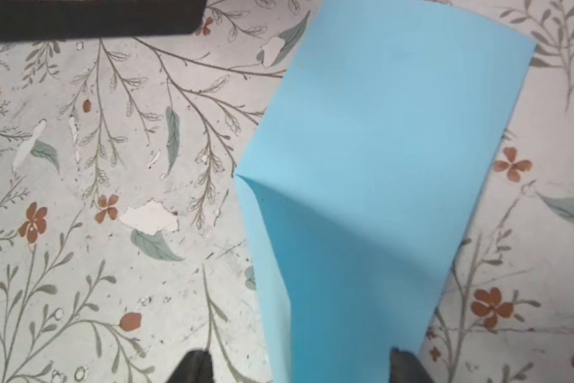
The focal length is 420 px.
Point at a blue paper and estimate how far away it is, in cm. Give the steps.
Position in the image: (372, 148)
Edges: (243, 211), (442, 287)
Span in pixels = √((442 - 243)² + (287 - 211)²) = 213 px
Real span ≈ 8.7 cm
Depth = focal length · real span / span in pixels = 420 · 8.7 / 213 = 17.2 cm
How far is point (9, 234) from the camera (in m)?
0.223
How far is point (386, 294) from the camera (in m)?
0.158
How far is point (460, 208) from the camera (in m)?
0.161
